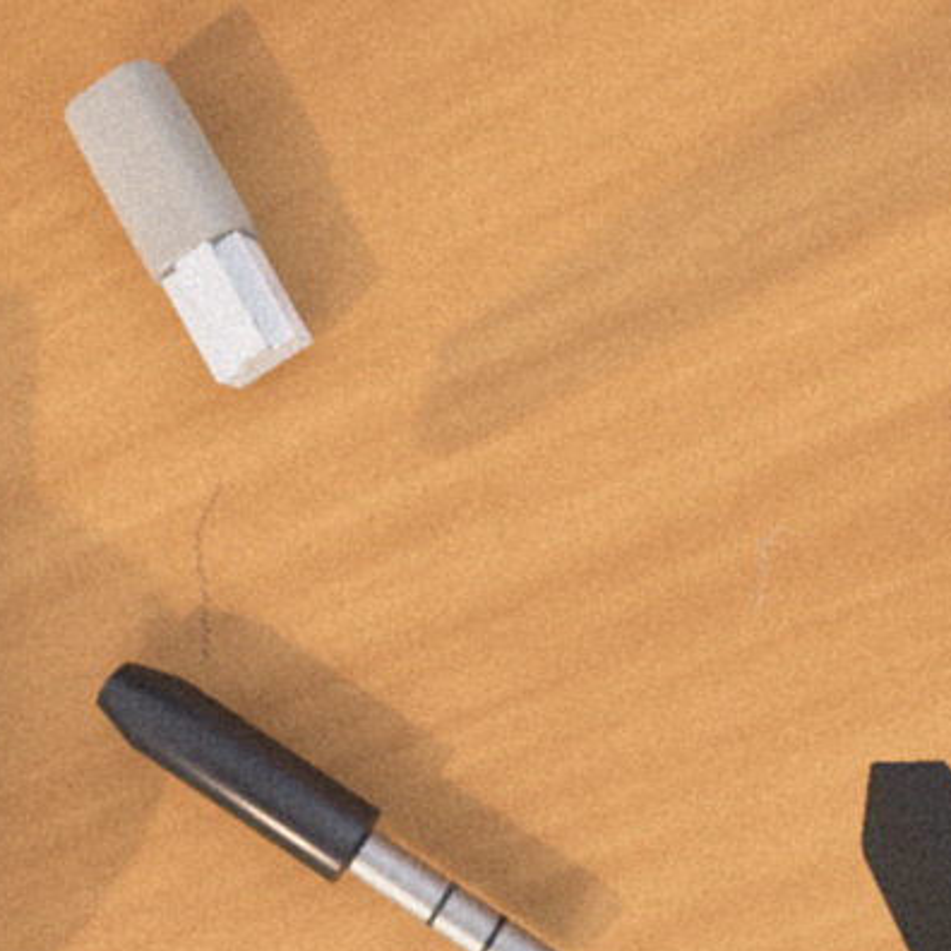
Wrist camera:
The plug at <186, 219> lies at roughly 14.0 cm from the camera.
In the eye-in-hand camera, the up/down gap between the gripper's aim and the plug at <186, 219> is 5.2 cm up.
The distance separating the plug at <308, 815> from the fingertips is 3.3 cm.
